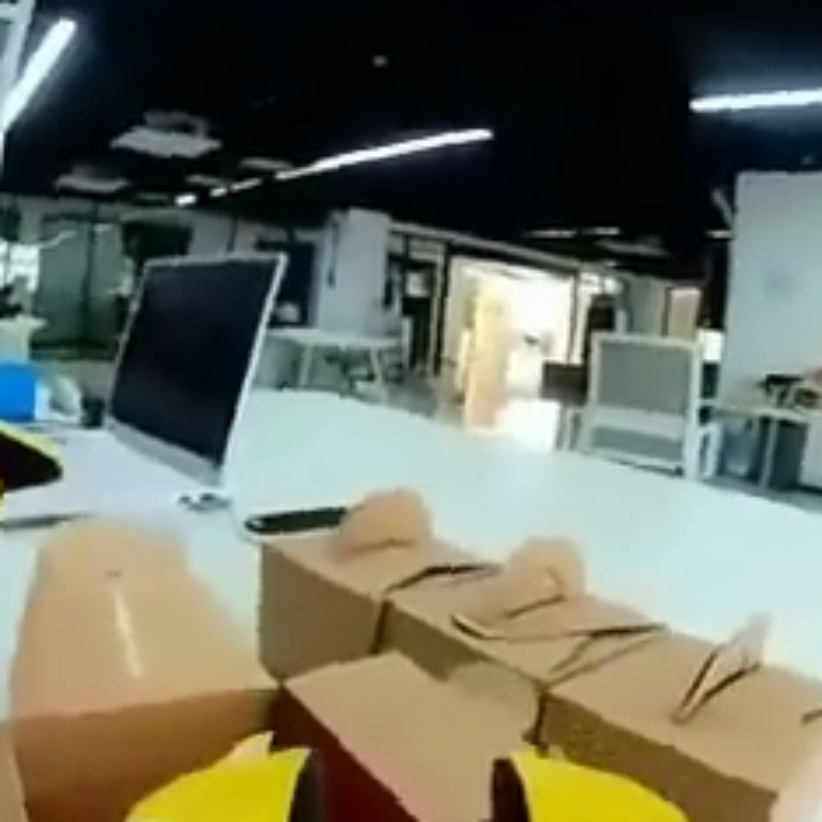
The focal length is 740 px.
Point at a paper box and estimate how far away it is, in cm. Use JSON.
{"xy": [330, 582], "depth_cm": 34.9}
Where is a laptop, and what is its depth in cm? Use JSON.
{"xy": [190, 355], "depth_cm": 81.9}
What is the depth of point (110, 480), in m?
0.748
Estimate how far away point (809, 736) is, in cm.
20.9
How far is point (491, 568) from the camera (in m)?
0.376
